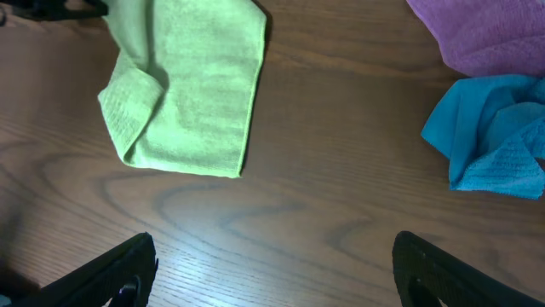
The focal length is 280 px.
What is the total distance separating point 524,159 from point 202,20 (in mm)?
432

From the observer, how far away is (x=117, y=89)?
0.393 meters

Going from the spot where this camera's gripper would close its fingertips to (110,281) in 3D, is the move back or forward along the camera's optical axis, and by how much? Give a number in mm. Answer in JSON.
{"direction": "back", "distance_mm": 25}

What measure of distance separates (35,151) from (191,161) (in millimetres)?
261

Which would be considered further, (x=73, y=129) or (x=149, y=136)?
(x=73, y=129)

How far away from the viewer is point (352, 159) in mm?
345

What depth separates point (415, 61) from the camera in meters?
0.353

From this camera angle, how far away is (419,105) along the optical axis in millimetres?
343

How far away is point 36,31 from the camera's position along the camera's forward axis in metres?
0.464

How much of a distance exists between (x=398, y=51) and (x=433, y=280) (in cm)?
35.4

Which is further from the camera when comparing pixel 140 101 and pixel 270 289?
pixel 140 101

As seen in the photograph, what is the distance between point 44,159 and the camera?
0.418 metres

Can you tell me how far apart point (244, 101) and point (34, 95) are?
1.156 feet

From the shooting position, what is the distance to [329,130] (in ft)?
1.166

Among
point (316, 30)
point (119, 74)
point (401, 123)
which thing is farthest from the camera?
point (119, 74)

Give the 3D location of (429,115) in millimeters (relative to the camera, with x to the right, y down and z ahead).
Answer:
(197, -45, 339)

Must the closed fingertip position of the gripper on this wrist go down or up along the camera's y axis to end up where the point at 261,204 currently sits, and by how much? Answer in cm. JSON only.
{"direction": "down", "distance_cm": 3.2}

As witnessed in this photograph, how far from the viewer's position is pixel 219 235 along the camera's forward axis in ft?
1.167

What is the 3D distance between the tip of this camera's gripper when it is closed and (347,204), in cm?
26.1

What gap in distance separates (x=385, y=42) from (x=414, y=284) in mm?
354

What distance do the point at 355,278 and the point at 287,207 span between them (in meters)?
0.113

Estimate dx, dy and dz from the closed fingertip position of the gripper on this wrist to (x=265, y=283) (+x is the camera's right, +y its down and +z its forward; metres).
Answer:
(-0.006, 0.126, 0.242)

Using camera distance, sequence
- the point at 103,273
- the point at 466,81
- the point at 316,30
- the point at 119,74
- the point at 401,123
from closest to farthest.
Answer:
the point at 103,273 → the point at 466,81 → the point at 401,123 → the point at 316,30 → the point at 119,74

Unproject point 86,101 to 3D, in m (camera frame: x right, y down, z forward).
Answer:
(-0.284, -0.079, 0.424)

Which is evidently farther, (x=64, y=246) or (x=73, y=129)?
(x=73, y=129)

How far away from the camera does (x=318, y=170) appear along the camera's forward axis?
34.9cm

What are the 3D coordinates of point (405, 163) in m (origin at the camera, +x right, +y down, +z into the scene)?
(0.165, 0.014, 0.334)
